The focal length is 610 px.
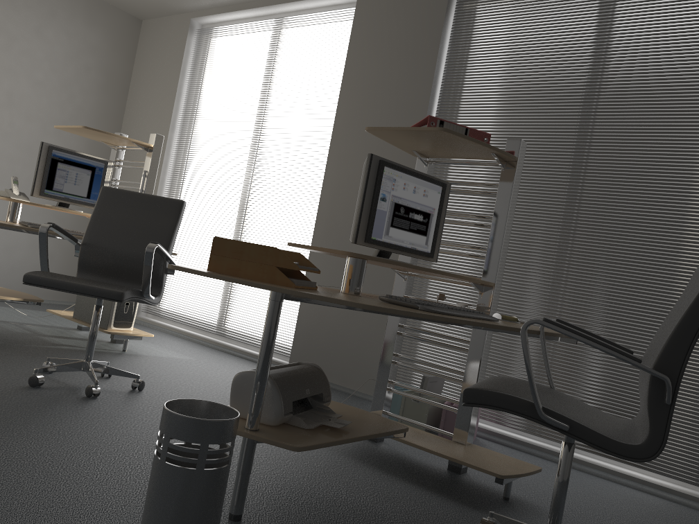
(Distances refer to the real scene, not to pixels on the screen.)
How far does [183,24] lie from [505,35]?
11.0 feet

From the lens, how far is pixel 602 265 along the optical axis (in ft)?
11.3

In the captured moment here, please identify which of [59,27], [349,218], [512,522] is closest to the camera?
[512,522]

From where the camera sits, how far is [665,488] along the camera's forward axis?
10.1 ft

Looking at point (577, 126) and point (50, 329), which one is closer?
point (577, 126)

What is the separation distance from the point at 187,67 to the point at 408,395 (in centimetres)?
424

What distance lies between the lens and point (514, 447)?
3.50 m

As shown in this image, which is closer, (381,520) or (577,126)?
(381,520)

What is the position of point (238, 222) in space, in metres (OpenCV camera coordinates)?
(-0.97, -0.35, 5.36)

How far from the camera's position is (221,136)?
223 inches

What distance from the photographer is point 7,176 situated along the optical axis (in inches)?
217

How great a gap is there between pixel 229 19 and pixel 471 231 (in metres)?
3.31

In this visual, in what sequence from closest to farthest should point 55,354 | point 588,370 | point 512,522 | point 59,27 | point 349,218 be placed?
point 512,522, point 588,370, point 55,354, point 349,218, point 59,27

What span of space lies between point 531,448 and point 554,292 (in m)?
0.90

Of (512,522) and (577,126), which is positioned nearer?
(512,522)

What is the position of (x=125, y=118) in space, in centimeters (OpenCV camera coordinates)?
(-229, -147, 630)

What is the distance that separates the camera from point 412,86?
14.0ft

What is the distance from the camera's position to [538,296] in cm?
363

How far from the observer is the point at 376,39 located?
4500 mm

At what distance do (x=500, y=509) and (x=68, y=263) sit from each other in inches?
198

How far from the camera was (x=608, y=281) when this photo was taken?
11.2 feet

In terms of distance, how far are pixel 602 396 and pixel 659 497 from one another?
56 centimetres

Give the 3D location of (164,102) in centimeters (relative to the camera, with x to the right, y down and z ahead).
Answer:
(-179, -154, 594)
